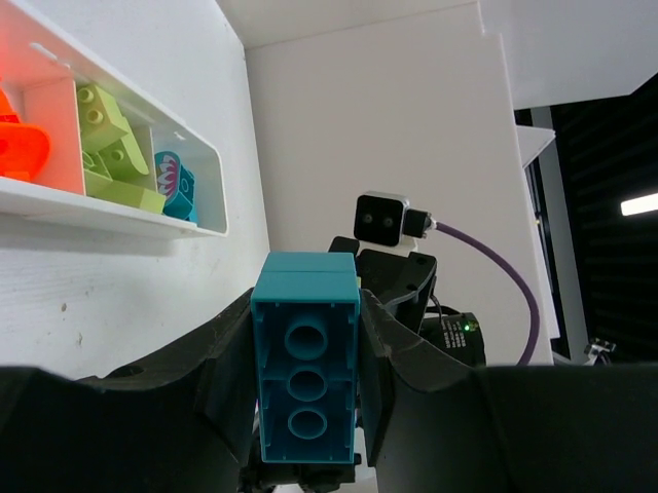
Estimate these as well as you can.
Would it be a mistake to say the blue lego at 304,297 is farther from the camera than the yellow-green block at 104,125?
yes
Suppose the image is mirrored top-to-bottom; is the yellow-green block at 104,125 then positioned higher in it than the blue lego at 304,297?
no
If the photo were rotated 90 degrees clockwise, would the yellow-green block at 104,125 appear above or below the blue lego at 304,297?
above
Treated as a south-up map, would the yellow-green block at 104,125 lie to the south of the blue lego at 304,297?
yes
Measuring horizontal pixel position from the image's left edge, is the blue lego at 304,297 farther from that edge than the yellow-green block at 104,125?
yes
